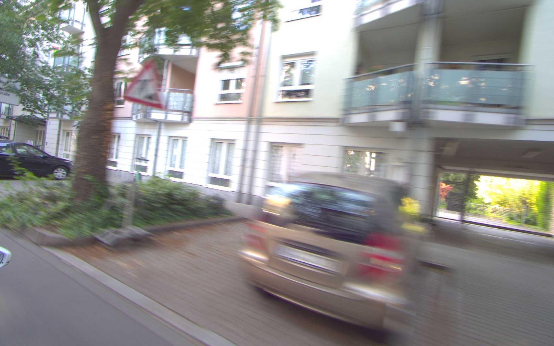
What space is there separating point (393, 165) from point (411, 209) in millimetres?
4786

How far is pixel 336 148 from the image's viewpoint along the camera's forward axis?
9.03 metres

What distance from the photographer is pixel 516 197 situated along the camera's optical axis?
24267mm

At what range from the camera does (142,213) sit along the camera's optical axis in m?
5.64

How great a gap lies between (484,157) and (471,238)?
322 cm

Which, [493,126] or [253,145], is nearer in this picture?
[493,126]

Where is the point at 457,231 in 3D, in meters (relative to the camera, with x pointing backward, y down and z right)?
(-11.32, 1.94, 7.11)

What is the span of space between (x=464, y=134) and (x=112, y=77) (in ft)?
26.1

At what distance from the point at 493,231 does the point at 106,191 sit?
54.2ft

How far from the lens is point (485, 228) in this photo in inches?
612

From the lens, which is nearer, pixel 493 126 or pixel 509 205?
pixel 493 126

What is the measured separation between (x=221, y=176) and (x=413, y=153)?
729cm

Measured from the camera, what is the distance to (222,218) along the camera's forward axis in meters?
7.42

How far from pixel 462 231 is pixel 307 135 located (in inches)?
305

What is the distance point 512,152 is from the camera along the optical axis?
29.3 ft

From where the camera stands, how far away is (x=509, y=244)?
967cm

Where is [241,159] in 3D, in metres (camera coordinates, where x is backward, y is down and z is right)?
(-11.07, -0.79, -1.44)

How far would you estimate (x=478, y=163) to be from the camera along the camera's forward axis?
11.3 metres

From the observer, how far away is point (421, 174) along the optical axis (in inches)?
303

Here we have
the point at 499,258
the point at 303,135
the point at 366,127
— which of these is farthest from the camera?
the point at 303,135

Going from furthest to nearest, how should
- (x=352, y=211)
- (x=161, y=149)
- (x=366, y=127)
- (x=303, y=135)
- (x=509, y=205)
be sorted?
1. (x=509, y=205)
2. (x=161, y=149)
3. (x=303, y=135)
4. (x=366, y=127)
5. (x=352, y=211)

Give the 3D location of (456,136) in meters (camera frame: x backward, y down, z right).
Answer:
(-7.30, -1.09, 4.57)

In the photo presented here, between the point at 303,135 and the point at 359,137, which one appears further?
the point at 303,135
